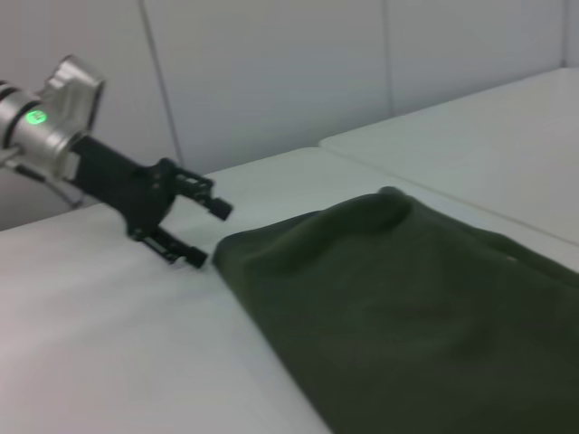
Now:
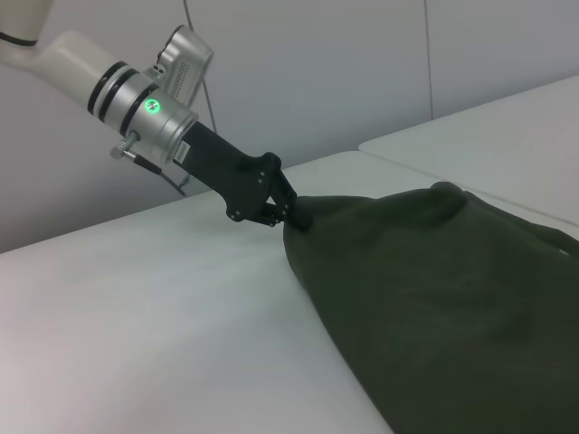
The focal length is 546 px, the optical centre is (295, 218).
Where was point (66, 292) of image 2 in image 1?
[10, 294]
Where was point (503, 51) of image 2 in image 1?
[461, 49]
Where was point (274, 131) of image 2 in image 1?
[233, 126]
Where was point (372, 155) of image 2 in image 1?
[332, 151]
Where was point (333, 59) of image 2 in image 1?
[293, 53]
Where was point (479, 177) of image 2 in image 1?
[436, 176]
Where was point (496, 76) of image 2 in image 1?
[454, 74]
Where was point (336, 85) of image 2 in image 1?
[297, 80]
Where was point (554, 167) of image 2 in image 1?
[508, 167]
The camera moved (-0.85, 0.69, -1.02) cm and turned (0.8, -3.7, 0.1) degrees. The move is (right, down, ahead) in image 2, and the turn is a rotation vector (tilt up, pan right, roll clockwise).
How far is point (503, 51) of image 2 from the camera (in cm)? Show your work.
Same point in image 1: (461, 49)
Lens distortion: small
Corrected for the turn = (461, 49) rotated by (-0.8, 3.7, -0.1) degrees = (499, 53)
Disparity in x = 499 - 503 = -4 px, too small to triangulate
Depth: about 101.2 cm
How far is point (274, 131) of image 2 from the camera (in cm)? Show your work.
Same point in image 1: (233, 126)
Lens distortion: small
Corrected for the turn = (233, 126) rotated by (-0.8, 3.7, -0.1) degrees = (268, 134)
Disparity in x = 268 - 274 = -6 px, too small to triangulate
Depth: about 88.8 cm
